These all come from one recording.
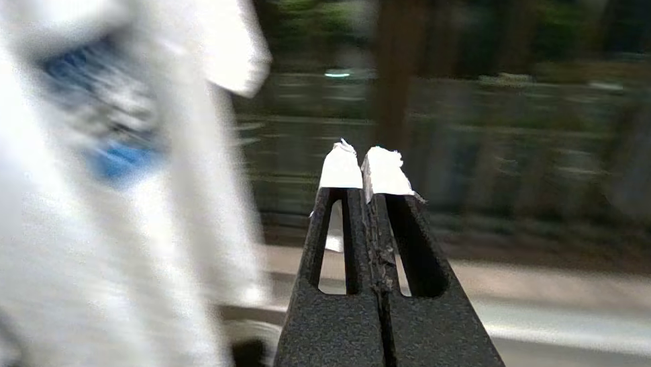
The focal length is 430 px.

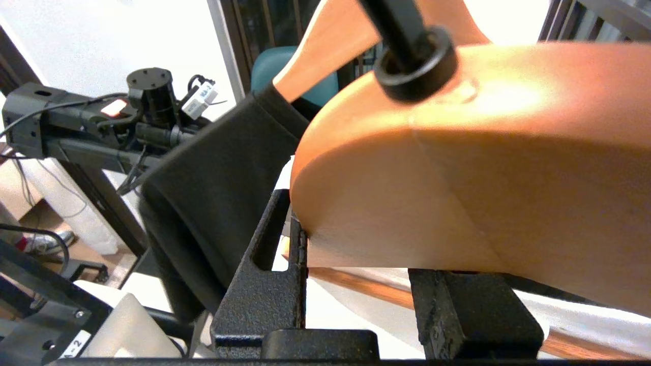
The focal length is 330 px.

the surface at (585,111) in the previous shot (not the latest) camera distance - 88.6 cm
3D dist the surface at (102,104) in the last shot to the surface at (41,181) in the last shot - 101.7 cm
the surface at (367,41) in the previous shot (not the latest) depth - 86.1 cm
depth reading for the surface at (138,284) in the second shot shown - 54.0 cm
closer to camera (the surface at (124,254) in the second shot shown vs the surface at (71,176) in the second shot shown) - The surface at (71,176) in the second shot shown
